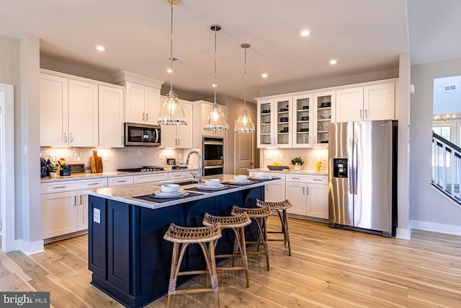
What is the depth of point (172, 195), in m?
2.211
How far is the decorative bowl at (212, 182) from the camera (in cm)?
272.9
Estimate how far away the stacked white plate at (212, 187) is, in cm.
266.8
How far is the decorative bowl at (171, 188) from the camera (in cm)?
225.9
